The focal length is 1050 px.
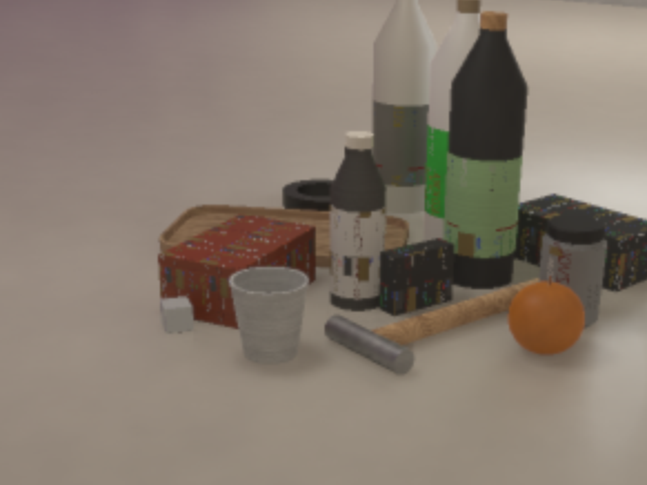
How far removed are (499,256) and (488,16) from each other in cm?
27.2

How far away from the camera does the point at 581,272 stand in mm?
1091

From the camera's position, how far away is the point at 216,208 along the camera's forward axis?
58.75 inches

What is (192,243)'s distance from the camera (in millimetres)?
1170

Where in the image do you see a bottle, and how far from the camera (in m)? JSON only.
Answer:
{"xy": [356, 228], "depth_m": 1.136}

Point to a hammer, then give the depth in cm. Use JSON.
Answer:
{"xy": [414, 330], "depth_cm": 107.1}

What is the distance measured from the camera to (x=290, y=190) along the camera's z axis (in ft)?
5.04

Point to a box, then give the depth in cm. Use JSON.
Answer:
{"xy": [416, 276], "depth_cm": 115.5}

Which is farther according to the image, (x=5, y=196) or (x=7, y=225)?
(x=5, y=196)

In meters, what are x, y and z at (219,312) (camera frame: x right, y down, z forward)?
(-0.110, 0.074, 1.122)

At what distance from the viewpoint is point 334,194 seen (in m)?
1.14

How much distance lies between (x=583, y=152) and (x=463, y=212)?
2.492 ft

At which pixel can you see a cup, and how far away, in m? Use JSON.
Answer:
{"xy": [270, 314], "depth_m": 1.011}

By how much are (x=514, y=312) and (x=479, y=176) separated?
209mm

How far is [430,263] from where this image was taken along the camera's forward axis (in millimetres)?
1162

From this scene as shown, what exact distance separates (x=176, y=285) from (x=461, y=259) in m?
0.33

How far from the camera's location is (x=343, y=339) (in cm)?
106.0

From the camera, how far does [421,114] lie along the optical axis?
147.9 centimetres

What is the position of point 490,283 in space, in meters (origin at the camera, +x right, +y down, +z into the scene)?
(0.198, 0.048, 1.233)
